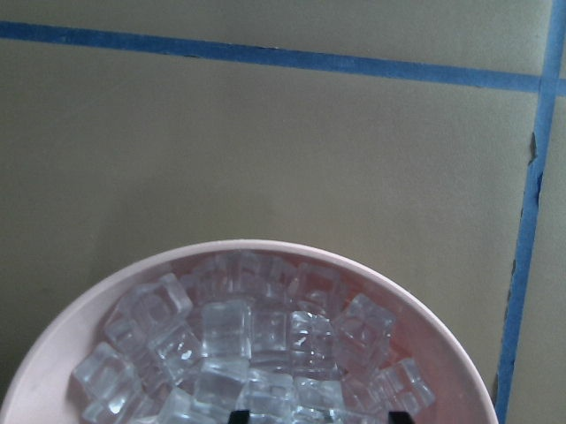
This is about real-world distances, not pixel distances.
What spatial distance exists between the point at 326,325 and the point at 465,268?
0.107 metres

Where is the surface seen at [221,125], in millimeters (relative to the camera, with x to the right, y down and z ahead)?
(-38, -51, 247)

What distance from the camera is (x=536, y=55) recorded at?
0.243 meters

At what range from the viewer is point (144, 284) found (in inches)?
7.58

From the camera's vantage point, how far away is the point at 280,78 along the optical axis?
0.802ft

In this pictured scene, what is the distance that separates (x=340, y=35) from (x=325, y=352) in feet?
0.586

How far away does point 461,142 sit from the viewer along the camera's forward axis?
247 millimetres

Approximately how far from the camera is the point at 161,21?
24.2cm

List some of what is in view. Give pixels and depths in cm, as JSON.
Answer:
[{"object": "ice", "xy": [248, 344], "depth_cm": 19.6}]

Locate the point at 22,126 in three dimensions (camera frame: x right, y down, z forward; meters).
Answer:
(-0.159, -0.051, 0.248)

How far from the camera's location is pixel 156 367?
0.651 feet

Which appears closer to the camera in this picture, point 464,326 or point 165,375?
point 165,375

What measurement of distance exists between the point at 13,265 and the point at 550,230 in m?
0.334

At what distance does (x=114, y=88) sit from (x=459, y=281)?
0.792 feet

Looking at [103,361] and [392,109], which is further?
[392,109]

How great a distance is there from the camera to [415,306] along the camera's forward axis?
0.152 m

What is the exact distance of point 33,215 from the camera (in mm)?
252

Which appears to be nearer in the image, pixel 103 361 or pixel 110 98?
pixel 103 361
